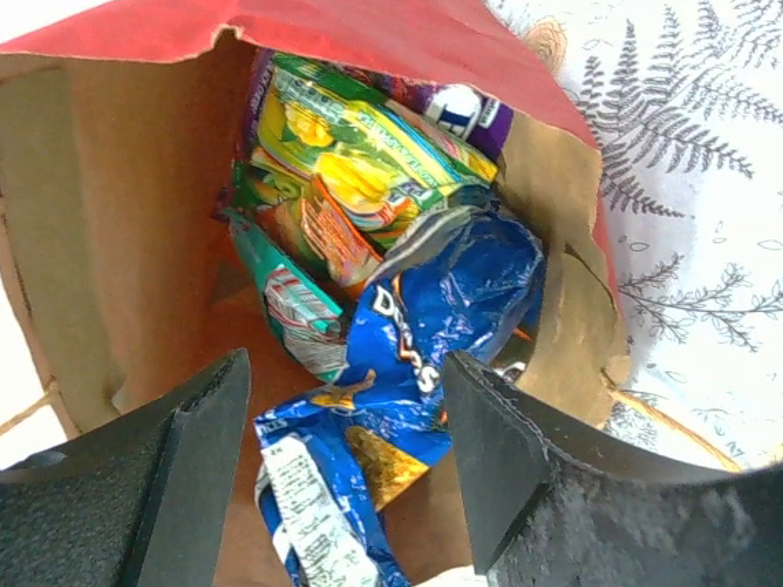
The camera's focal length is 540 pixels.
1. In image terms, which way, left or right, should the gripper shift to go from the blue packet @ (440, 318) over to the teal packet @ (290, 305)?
left
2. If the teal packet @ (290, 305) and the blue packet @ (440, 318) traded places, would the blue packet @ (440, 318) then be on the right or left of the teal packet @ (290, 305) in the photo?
left
